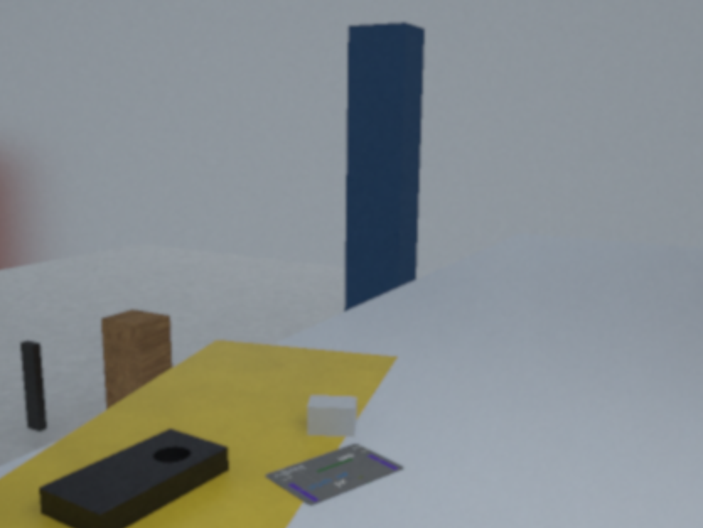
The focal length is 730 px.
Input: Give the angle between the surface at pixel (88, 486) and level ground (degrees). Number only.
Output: 0
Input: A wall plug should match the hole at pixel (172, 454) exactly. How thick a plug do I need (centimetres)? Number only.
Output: 2.6
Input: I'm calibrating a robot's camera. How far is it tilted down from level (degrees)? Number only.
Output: 11
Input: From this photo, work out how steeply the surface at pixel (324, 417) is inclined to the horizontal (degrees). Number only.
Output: 90
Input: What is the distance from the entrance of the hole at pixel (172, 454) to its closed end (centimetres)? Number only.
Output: 0.8
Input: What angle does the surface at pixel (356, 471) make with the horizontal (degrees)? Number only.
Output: 0
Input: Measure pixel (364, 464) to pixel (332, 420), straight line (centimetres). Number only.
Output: 5.8
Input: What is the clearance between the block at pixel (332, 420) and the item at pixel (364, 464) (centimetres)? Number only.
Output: 1.4
